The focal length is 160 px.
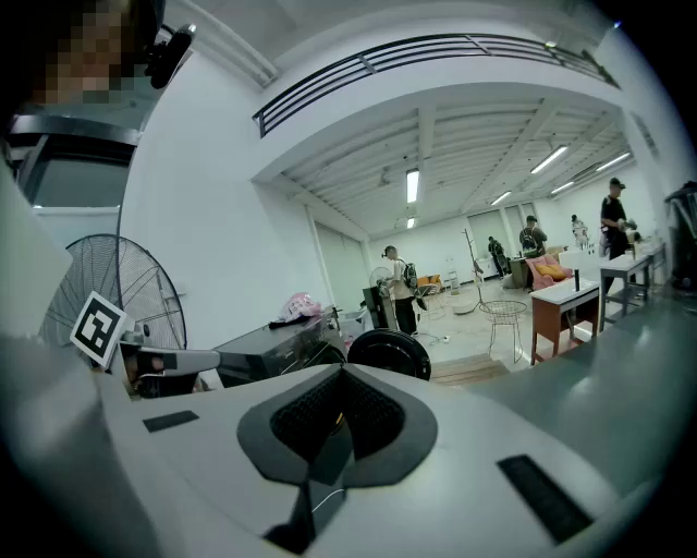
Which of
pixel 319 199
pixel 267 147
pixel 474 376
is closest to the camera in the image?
pixel 474 376

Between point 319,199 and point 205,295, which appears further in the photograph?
point 319,199

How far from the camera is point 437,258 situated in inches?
196.83

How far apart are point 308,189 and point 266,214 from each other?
1115 millimetres

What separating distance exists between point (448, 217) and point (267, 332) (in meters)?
6.154

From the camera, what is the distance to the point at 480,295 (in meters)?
2.922

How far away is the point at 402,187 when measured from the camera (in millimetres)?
3083

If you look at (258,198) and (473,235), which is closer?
(258,198)

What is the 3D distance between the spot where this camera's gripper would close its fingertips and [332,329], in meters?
0.864

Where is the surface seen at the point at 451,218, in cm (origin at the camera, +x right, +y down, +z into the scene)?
(366.1, -218.1, 481.9)

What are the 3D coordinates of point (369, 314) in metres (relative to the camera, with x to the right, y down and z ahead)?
(0.388, 0.495, 2.468)

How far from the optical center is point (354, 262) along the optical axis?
4.759 metres

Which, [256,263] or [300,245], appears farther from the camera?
[300,245]

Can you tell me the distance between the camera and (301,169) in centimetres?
195.5

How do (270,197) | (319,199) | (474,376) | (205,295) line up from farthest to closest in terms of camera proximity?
(319,199) > (270,197) > (474,376) > (205,295)

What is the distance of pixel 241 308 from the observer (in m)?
1.181

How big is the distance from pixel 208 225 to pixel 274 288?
83.5 cm

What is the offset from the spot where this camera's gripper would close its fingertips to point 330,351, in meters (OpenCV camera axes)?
(-0.069, 0.327, 0.750)

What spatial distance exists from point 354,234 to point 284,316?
14.427ft

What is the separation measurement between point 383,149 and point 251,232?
205.0 cm

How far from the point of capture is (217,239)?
3.571 ft

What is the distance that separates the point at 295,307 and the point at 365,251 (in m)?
5.002

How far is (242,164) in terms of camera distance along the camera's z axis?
1400 mm

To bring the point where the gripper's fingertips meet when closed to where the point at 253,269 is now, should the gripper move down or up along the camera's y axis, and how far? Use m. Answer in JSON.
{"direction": "up", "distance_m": 0.167}

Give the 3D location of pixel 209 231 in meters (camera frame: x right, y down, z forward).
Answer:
(-1.043, -0.393, 1.029)

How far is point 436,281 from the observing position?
5.015m

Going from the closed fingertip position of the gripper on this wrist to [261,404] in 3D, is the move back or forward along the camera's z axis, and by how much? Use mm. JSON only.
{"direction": "back", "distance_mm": 51}
